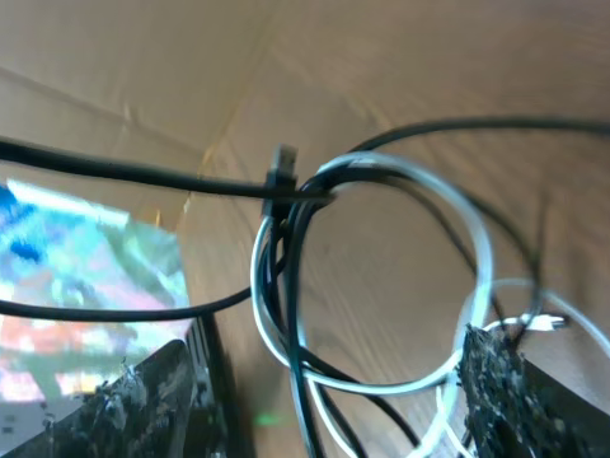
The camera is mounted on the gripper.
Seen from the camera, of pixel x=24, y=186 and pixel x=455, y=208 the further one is pixel x=24, y=186.
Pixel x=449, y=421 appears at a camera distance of 29 centimetres.
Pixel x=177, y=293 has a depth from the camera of 109 centimetres.
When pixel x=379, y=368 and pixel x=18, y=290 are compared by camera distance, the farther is pixel x=18, y=290.
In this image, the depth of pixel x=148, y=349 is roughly 116 centimetres.
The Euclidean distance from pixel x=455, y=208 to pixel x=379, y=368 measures 15 centimetres.
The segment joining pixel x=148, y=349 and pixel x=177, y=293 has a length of 21 centimetres.
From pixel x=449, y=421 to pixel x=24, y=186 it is 89 centimetres.
